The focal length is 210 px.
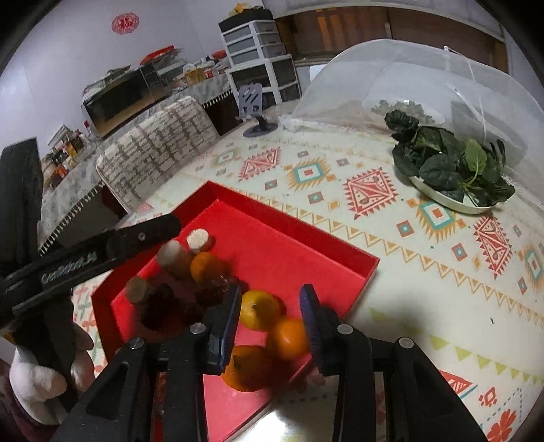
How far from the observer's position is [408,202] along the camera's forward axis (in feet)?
0.67

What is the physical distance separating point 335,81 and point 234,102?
4.267ft

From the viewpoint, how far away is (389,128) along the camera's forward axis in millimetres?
221

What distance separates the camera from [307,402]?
0.12 meters

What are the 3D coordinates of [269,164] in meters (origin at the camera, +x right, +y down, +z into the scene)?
(0.001, -0.114, 0.325)

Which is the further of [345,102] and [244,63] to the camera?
[244,63]

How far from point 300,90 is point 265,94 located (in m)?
0.30

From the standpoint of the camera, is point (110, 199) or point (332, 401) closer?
point (332, 401)

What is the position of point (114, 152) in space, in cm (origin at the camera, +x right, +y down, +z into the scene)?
(-43.5, -23.2, 43.3)

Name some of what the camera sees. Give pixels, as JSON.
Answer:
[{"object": "clear mesh food cover", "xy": [425, 85]}]

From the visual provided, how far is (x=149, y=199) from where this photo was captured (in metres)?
0.37

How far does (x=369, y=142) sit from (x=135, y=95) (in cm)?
126.5

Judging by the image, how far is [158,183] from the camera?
557 millimetres

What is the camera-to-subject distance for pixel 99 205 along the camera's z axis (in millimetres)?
1161

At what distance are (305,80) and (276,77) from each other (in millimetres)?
289

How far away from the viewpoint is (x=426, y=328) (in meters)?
0.12

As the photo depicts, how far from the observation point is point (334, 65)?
30.1cm

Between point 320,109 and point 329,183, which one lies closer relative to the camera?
point 329,183
